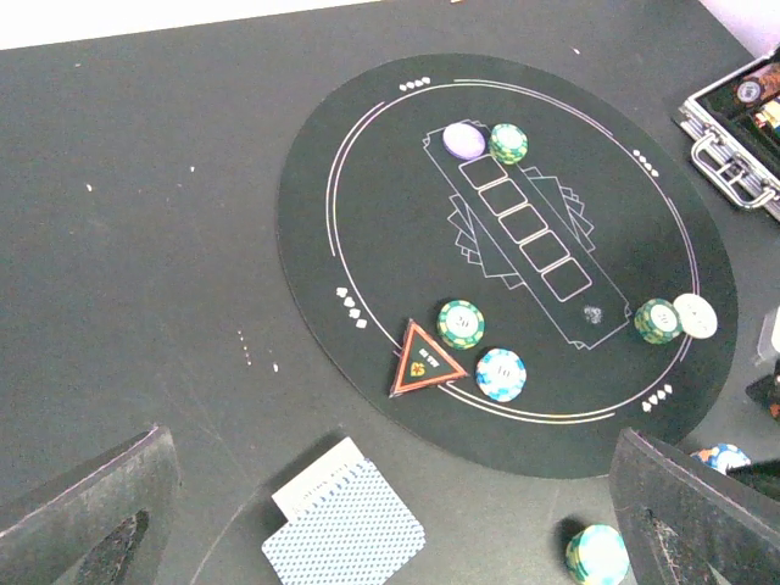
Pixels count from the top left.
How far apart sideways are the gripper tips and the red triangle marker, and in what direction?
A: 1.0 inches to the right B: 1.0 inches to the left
A: 1.0 inches to the right

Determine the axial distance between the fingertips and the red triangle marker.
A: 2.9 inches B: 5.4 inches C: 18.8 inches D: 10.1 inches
D: 10.1 inches

